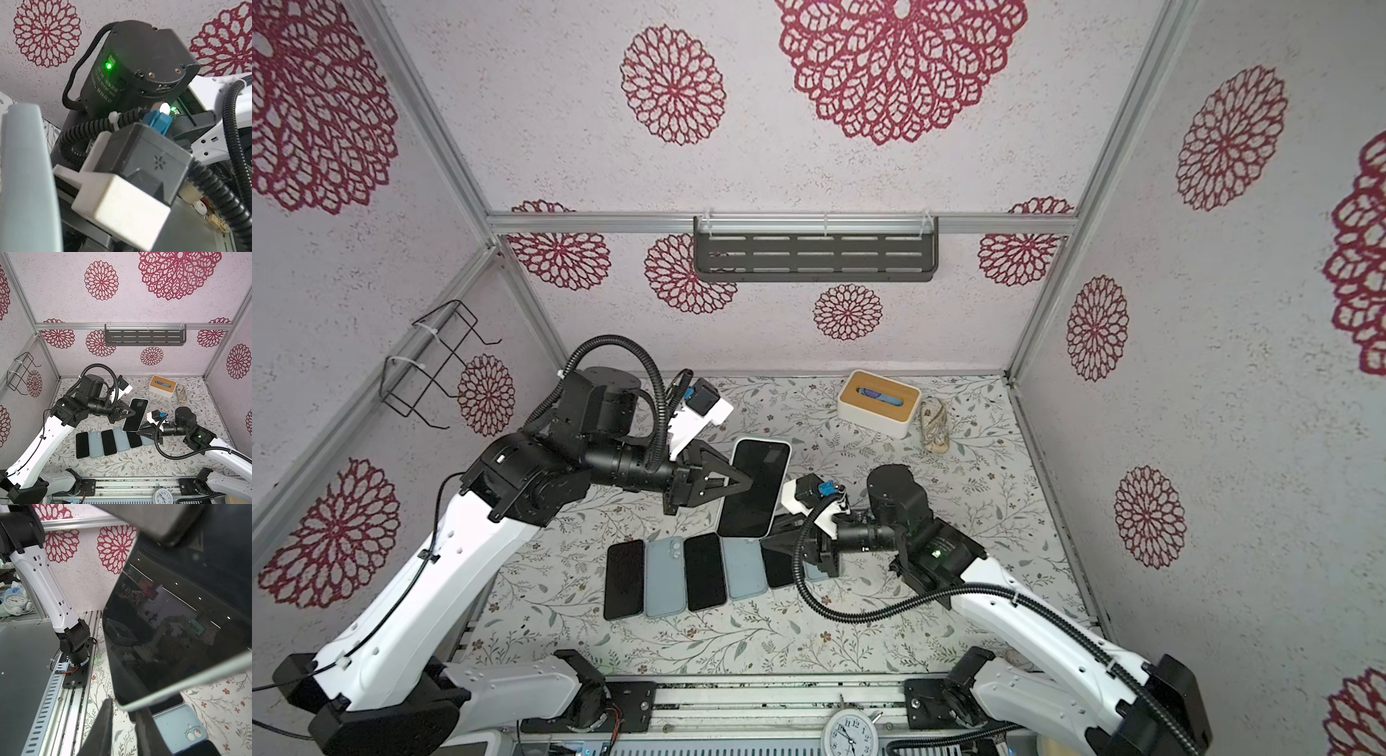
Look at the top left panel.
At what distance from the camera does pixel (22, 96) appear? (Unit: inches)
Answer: 30.7 inches
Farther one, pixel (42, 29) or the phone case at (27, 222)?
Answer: pixel (42, 29)
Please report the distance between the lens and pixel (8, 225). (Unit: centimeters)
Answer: 5.6 centimeters
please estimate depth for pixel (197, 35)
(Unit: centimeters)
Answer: 70.2 centimeters
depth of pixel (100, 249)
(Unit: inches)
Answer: 7.1 inches
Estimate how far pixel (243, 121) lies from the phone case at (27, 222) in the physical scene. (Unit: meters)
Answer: 0.370 meters
